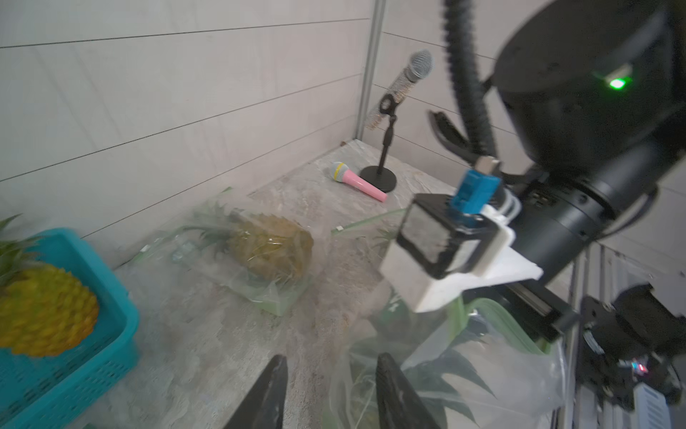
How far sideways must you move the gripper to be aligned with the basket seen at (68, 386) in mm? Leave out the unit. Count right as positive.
-269
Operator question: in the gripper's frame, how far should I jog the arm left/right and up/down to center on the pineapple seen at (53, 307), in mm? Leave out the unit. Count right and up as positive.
(-363, -141)
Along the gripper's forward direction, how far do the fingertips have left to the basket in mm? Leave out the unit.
84
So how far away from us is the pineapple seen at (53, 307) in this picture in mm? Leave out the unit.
309
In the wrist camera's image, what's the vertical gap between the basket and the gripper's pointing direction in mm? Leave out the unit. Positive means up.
-157
